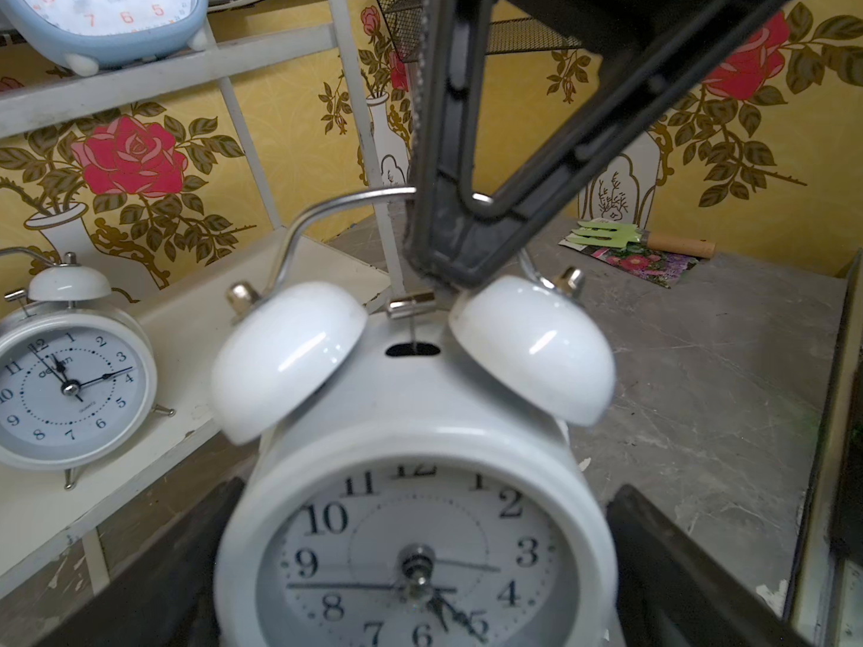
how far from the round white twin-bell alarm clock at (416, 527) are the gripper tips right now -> about 2.7 centimetres
